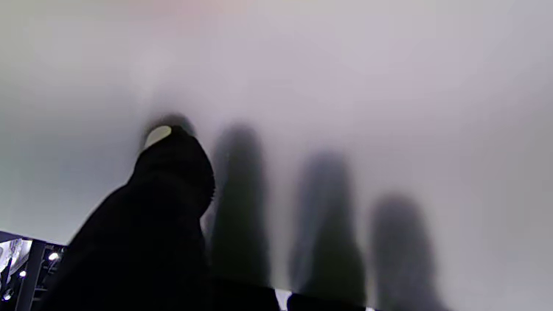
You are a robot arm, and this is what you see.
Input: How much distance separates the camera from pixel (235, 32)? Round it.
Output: 4 in
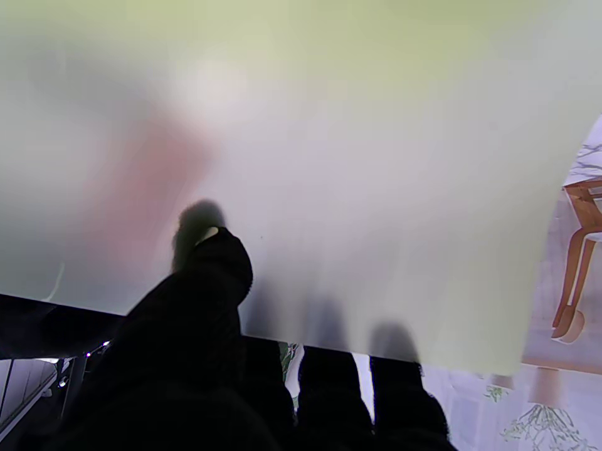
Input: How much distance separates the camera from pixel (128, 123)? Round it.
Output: 5 in
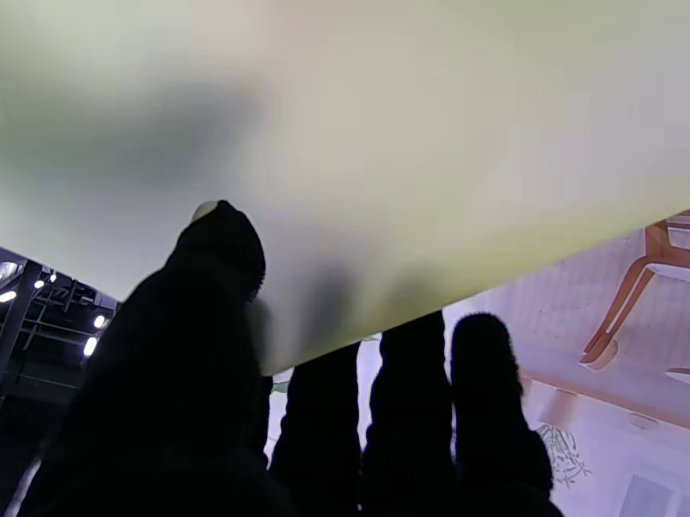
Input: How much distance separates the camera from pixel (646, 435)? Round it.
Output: 20 in
